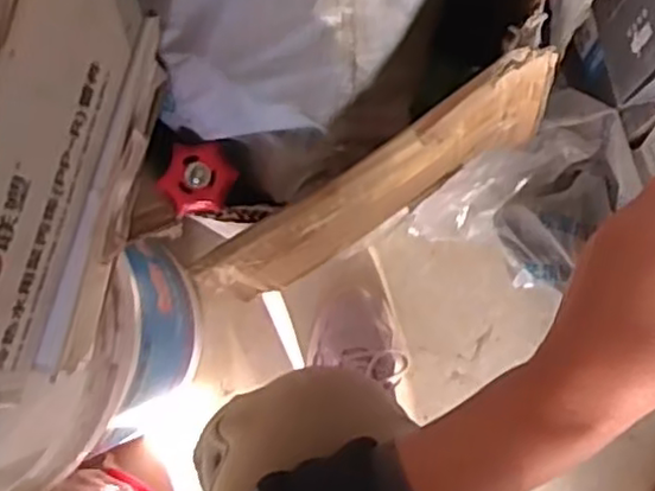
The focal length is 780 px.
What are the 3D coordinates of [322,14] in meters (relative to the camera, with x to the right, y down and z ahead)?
(-0.003, -0.156, 0.533)

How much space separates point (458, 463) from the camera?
31.6 cm

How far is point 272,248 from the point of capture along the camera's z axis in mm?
550

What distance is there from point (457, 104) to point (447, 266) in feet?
1.33

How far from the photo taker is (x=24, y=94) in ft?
1.19

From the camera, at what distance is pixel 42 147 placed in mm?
387

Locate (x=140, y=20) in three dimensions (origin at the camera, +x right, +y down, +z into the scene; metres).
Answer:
(-0.105, -0.126, 0.451)

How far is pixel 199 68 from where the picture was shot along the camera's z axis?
54.6 centimetres

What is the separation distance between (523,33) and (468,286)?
0.42 m

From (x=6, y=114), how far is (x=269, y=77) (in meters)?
0.22

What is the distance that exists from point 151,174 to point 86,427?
0.623 ft

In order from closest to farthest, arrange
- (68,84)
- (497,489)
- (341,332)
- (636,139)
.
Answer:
(497,489)
(68,84)
(636,139)
(341,332)

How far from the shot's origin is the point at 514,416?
1.027 ft

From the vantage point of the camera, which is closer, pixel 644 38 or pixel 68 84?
pixel 68 84

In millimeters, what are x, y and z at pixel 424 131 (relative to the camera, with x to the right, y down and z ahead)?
(65, -76, 522)

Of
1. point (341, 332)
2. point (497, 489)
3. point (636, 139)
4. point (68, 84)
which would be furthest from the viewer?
point (341, 332)

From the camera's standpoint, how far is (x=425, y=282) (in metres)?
0.90

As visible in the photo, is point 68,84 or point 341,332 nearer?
point 68,84

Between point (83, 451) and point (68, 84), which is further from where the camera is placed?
point (83, 451)

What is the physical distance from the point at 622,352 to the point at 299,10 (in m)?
0.33

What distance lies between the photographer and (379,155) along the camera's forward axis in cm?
52.4

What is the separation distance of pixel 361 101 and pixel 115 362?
0.27 metres

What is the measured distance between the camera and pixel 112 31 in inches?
16.57
